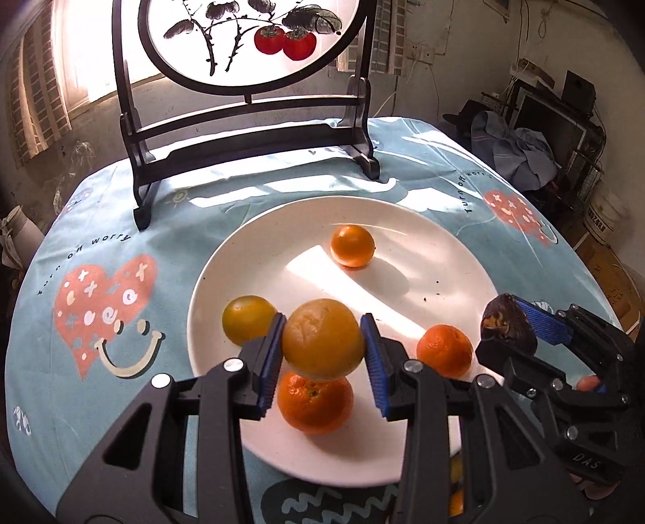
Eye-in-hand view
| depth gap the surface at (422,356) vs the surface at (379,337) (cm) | 5.4 |
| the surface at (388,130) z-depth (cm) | 49.1 |
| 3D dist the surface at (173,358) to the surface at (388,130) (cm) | 55.8 |
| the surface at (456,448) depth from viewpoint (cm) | 10.0 |
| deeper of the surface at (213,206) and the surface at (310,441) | surface at (213,206) |
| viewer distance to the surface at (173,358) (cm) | 16.2 |
